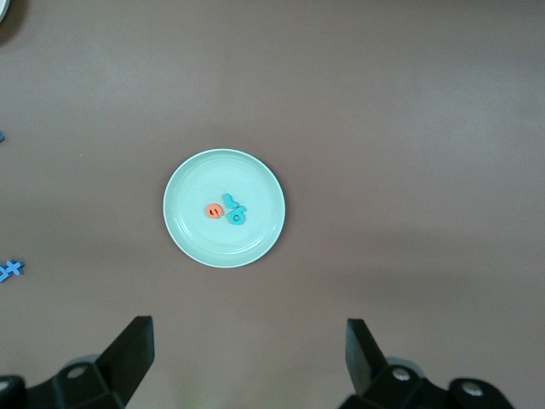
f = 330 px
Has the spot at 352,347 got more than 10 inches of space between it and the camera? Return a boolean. false
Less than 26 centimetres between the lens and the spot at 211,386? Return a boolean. false
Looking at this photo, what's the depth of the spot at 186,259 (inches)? about 22.8 inches
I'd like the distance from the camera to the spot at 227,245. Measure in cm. about 56.9 centimetres
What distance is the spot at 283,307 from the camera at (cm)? about 59.4 centimetres
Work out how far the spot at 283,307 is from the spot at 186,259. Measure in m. about 0.192 metres
